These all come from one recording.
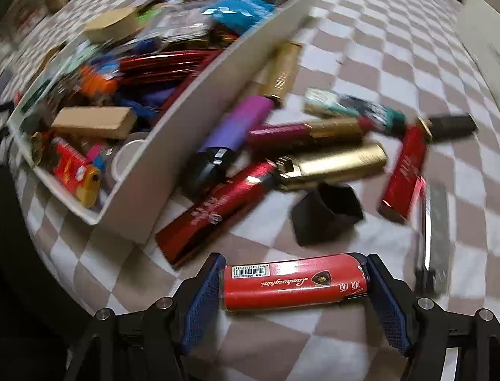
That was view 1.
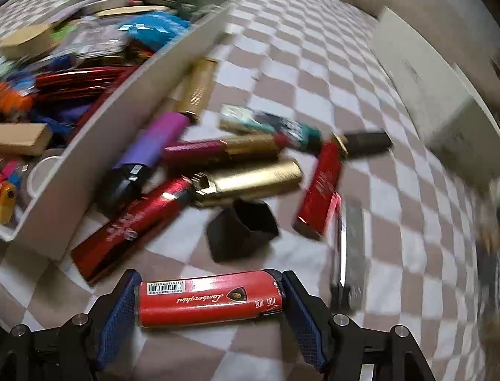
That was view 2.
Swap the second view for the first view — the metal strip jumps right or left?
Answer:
Right
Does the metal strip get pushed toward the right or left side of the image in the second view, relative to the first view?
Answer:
Left
